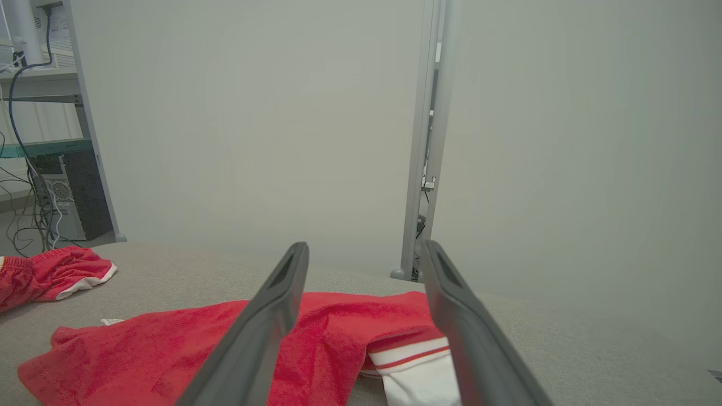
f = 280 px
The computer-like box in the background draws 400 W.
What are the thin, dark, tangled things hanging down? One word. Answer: Cables
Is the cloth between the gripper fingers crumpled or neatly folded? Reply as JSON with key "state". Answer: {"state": "crumpled"}
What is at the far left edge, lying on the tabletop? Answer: A red and white cloth
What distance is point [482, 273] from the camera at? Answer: About 0.711 meters.
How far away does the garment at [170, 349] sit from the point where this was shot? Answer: About 0.262 meters.
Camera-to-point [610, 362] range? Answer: About 0.302 meters.
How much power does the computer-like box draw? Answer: 400 W
